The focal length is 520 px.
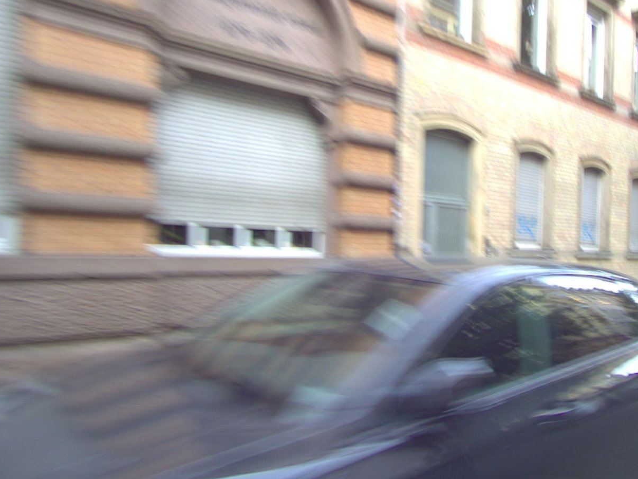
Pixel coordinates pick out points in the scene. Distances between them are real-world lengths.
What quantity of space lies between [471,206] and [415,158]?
1622mm

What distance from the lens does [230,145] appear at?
22.7 ft

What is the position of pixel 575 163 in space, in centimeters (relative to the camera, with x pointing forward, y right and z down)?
(1067, 546, -156)

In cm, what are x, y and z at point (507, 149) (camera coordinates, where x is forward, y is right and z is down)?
(935, 347, -159)

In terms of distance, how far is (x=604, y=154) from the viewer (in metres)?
11.3

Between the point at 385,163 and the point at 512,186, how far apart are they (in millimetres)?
3121

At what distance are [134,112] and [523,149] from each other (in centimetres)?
719

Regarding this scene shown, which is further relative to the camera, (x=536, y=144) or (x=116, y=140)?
(x=536, y=144)

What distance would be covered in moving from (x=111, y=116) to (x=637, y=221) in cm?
1199

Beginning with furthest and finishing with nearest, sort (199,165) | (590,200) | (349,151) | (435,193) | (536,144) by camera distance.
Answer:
(590,200), (536,144), (435,193), (349,151), (199,165)

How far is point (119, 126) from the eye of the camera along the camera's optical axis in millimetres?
5748

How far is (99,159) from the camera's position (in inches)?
222

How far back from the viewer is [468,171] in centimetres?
905

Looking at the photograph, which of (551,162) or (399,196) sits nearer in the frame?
(399,196)

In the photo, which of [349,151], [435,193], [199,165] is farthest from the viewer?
[435,193]

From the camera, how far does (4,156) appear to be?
549 cm

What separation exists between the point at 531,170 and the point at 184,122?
681 cm

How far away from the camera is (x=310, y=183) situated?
298 inches

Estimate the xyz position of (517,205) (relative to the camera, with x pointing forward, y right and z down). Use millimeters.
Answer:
(9690, 3802, -622)

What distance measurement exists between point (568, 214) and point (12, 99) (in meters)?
9.65

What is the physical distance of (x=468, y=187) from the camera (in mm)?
9032

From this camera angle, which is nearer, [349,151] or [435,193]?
[349,151]

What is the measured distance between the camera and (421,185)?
842cm
